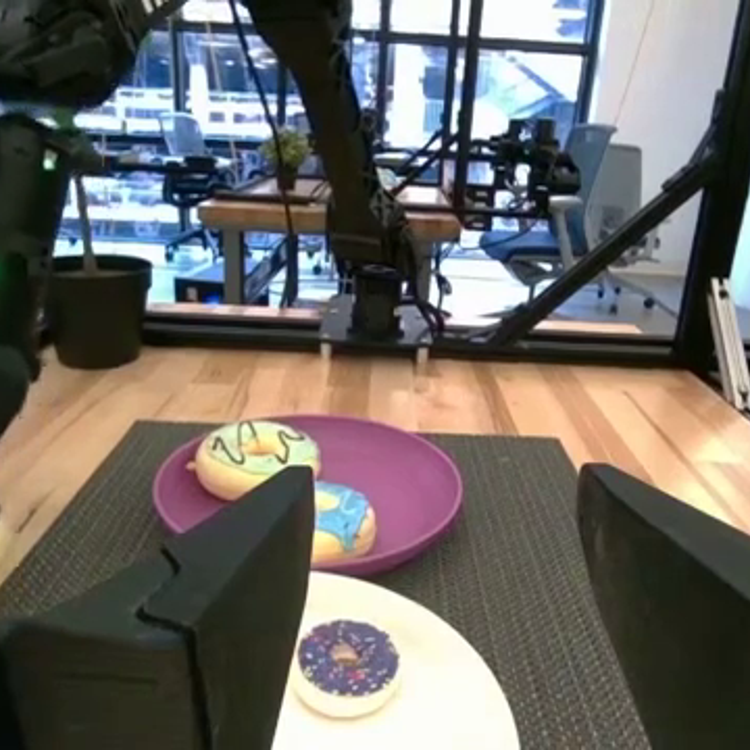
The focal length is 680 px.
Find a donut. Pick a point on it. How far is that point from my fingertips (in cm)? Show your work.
Where the fingertips would meet: at (452, 500), depth ≈ 11.0 cm
Donut: at (248, 448), depth ≈ 45.6 cm
Forward = object depth − fingertip depth = 45.6 − 11.0 = 34.6 cm
Right of the fingertips ≈ -10.6 cm
Down from the fingertips ≈ 2.6 cm
Straight-line distance = √(forward² + right² + down²) = √(34.6² + (-10.6)² + 2.6²) = 36.3 cm
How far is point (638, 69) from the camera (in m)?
3.762
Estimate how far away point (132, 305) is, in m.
0.689
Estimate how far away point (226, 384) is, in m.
0.663
